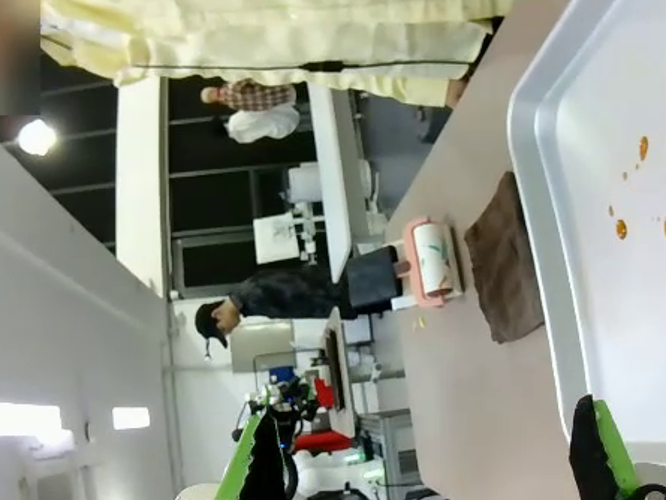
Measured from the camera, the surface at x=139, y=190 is 598.0 centimeters away.
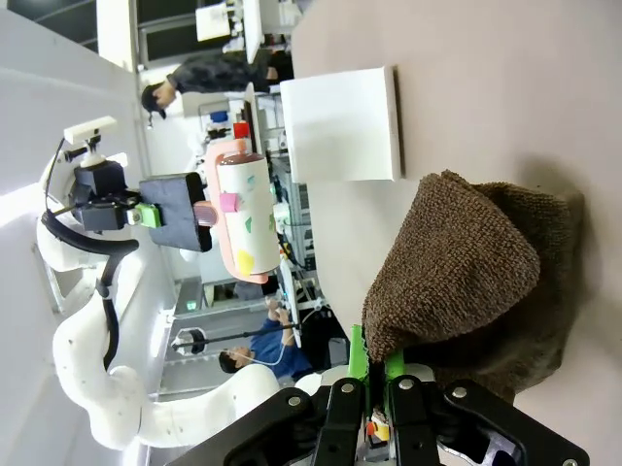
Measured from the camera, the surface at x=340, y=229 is 56.6 centimeters away.
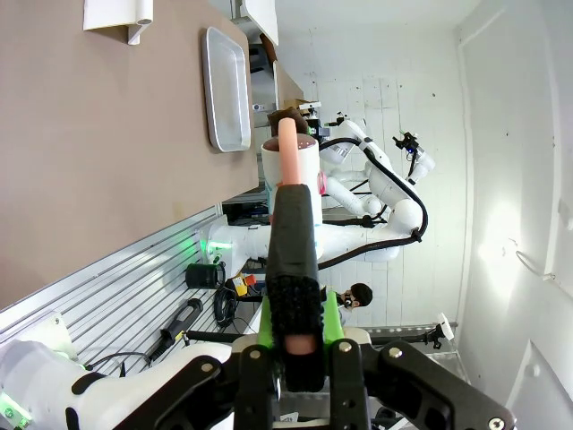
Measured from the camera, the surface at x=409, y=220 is 100.2 centimeters away.
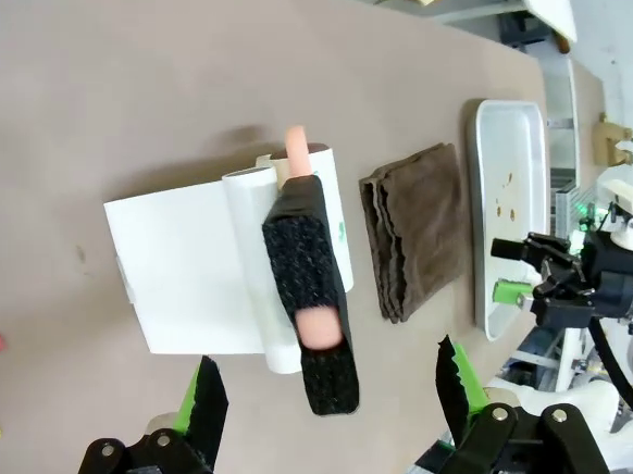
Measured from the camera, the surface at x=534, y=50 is 290.0 centimeters away.
